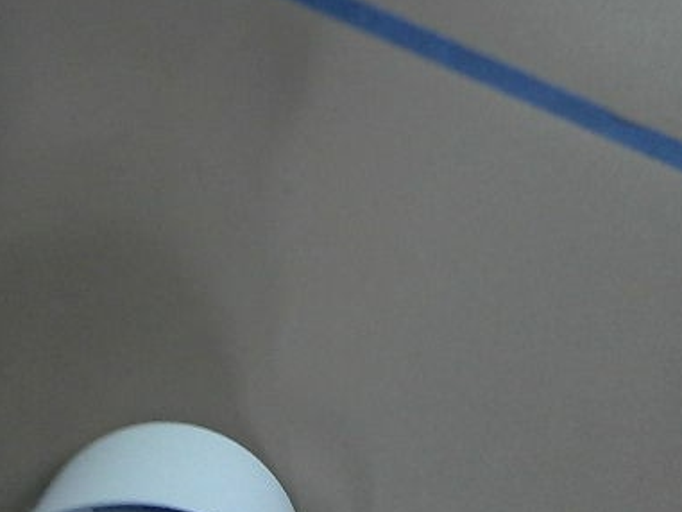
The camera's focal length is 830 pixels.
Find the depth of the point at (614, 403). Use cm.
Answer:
About 34.6 centimeters
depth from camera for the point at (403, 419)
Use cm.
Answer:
About 34.2 centimeters
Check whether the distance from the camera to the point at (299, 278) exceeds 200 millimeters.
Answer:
Yes
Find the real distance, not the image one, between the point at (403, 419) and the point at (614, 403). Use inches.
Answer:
About 3.3 inches
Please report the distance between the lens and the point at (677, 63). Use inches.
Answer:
About 13.6 inches
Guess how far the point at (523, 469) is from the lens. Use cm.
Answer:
About 34.6 centimeters
